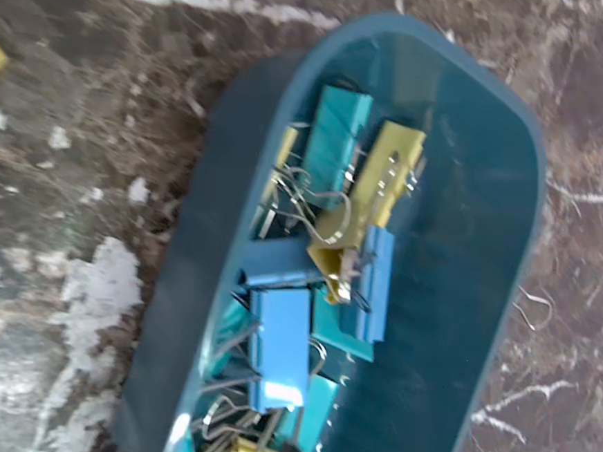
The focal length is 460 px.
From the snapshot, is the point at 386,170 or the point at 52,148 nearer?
the point at 52,148

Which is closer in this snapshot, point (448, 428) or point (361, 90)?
point (361, 90)

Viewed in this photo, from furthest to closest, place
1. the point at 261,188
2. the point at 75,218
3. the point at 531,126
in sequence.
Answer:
the point at 531,126 > the point at 75,218 > the point at 261,188

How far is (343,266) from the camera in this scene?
201mm

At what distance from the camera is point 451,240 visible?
0.881 ft

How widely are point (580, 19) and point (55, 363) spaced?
39.0 cm

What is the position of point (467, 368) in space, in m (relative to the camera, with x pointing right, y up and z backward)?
(0.077, -0.064, -0.252)

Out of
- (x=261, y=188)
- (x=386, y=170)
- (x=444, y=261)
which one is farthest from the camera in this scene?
(x=444, y=261)

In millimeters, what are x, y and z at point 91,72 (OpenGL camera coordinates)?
(-78, 54, -159)

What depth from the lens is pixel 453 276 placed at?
264 mm

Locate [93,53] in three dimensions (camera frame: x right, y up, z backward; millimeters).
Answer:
(-77, 60, -158)

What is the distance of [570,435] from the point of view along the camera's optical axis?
535mm

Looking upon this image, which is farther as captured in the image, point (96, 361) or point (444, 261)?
point (444, 261)

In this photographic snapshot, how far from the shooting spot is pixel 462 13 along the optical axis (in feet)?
0.933

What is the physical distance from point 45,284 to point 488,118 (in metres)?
0.199

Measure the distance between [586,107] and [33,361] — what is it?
40.8cm

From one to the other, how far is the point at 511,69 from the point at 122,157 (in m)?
0.260

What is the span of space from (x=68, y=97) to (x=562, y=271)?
41.2cm

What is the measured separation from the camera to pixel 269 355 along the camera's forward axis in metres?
0.215

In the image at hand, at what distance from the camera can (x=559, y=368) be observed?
482 mm

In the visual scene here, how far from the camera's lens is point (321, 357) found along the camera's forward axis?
262mm

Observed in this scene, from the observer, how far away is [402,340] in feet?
0.899

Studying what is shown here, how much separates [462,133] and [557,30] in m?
0.158
